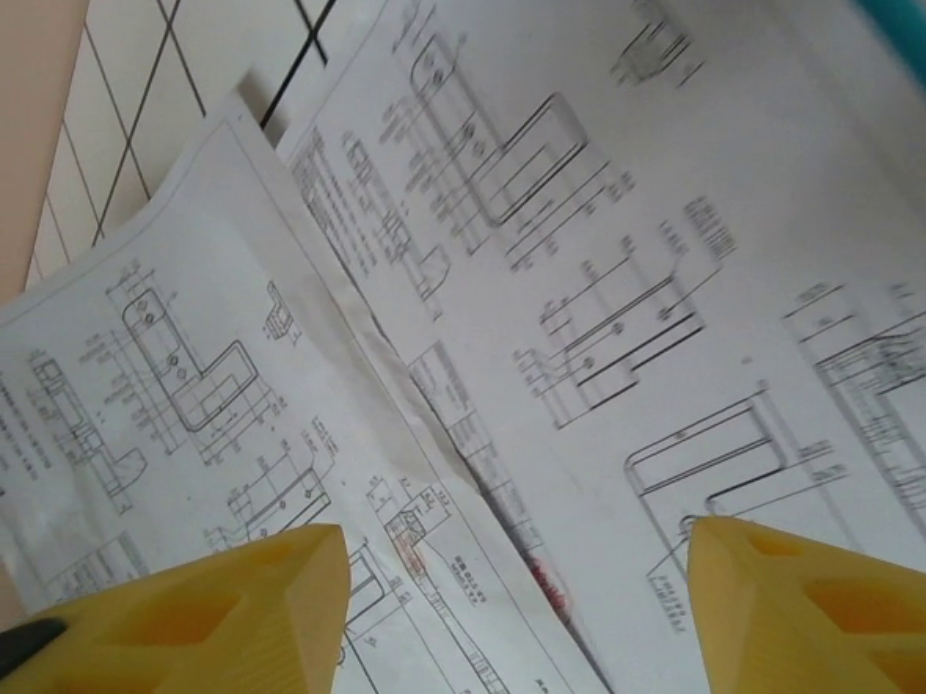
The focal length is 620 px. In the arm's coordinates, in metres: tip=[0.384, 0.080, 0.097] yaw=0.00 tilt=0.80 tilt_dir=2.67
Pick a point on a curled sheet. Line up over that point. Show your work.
Curled sheet: at (196, 407)
Going straight down, the gripper lands at: (739, 426)
Offset right in the image ≈ -0.237 m
Offset up in the image ≈ -0.027 m (measured in the arm's xy plane; from this camera angle, the point appears above the landing spot)
Image right, in the arm's axes = (cos(yaw), sin(yaw)) = (cos(0.00), sin(0.00)) = (1.000, 0.000)
Image up, in the arm's axes = (-sin(yaw), cos(yaw)) = (0.000, 1.000)
Move = offset right × image right + offset up × image up = -0.237 × (1.000, 0.000) + (-0.027) × (0.000, 1.000) = (-0.237, -0.027) m
Target = tip + move = (0.384, 0.080) + (-0.237, -0.027) = (0.147, 0.053) m
Distance to move = √((-0.237)² + (-0.027)²) = 0.239 m
Lined up to begin with (within 0.02 m)? 0.239 ≥ 0.02, so no
